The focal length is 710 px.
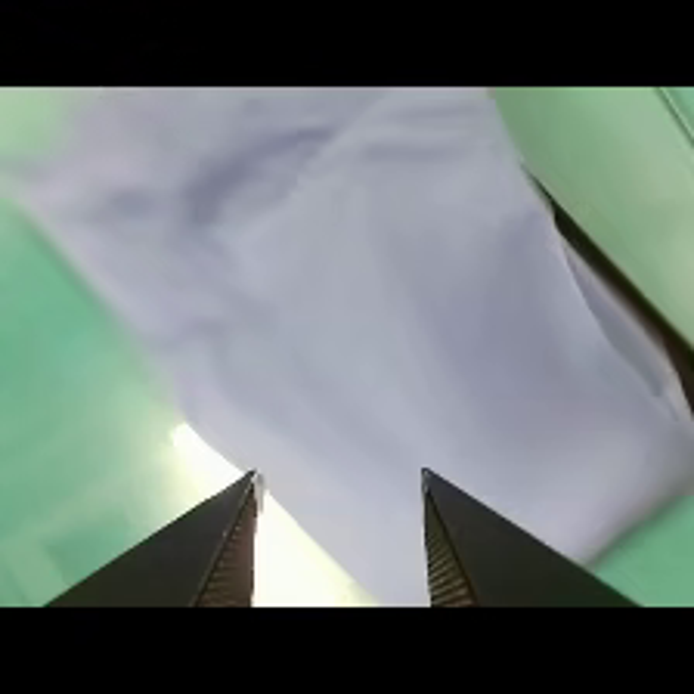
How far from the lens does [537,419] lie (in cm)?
40.3

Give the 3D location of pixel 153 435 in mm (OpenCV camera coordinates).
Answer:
(-91, 31, 437)

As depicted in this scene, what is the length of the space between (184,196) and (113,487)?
0.603 feet

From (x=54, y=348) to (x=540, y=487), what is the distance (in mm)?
304

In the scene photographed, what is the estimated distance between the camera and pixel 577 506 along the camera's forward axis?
40.2 cm

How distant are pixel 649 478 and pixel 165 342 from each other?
0.291m

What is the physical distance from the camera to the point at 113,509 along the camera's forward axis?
0.442 metres

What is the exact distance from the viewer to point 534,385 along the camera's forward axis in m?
0.402

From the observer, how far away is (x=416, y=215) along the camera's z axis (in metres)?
0.402

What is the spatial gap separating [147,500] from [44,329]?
124 millimetres

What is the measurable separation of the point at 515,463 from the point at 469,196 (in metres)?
0.153

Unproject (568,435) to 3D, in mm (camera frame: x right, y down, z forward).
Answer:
(151, 28, 401)

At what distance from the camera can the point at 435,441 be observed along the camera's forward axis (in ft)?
1.337

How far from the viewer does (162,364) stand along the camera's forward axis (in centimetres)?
42.8

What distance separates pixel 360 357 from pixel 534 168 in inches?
5.89

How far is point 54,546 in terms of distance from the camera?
45.2cm

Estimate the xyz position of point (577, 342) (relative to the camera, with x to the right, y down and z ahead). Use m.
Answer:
(0.159, -0.025, 0.410)

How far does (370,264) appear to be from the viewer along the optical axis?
15.99 inches
